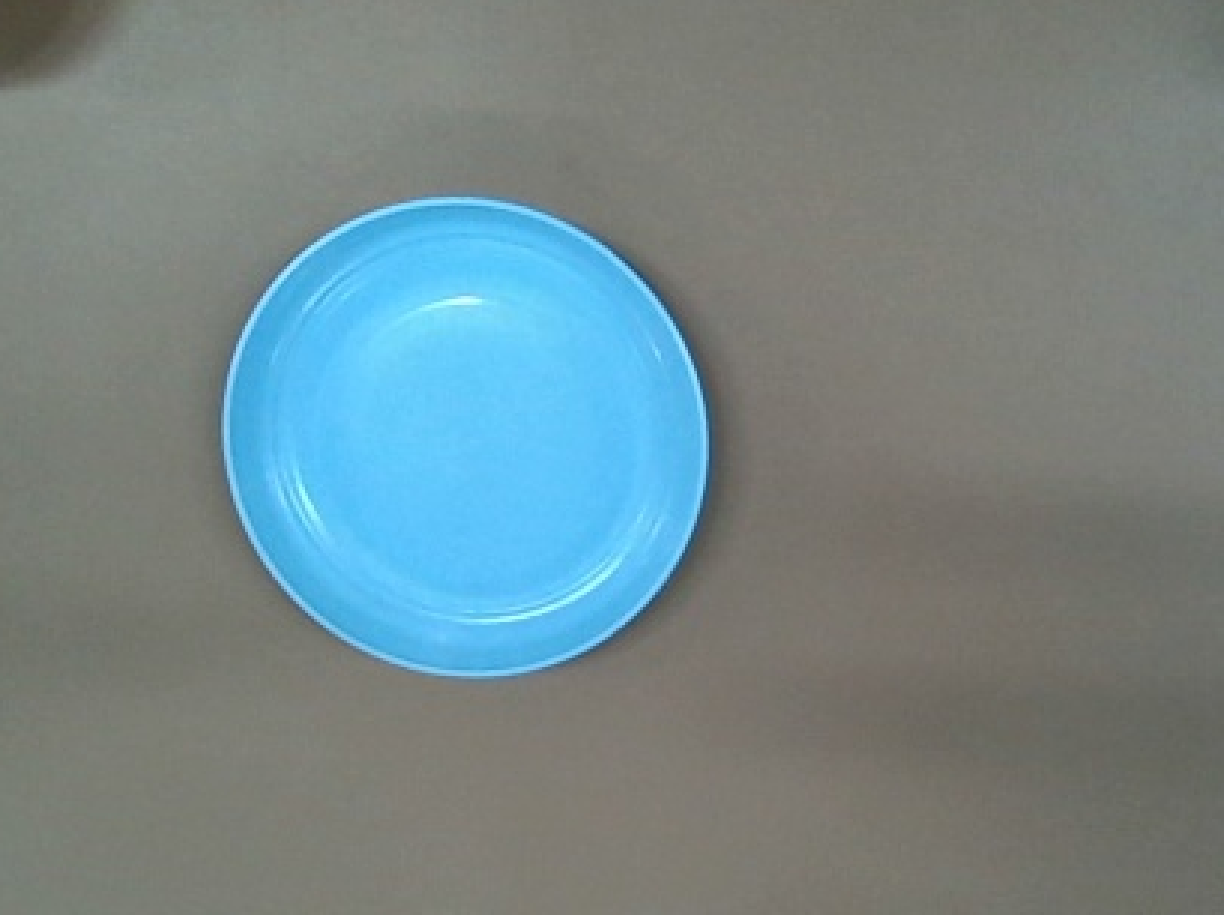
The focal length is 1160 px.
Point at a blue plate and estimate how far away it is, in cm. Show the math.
Pixel: (465, 414)
Endpoints: (225, 436), (707, 436)
Span in the image = 707 - 225 = 482 px
True span: about 20.0 cm
Depth = focal length * true span / span in the image = 1160 * 20.0 / 482 = 48.1 cm
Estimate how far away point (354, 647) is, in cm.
51.9
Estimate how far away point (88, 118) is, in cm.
46.7
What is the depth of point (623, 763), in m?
0.53
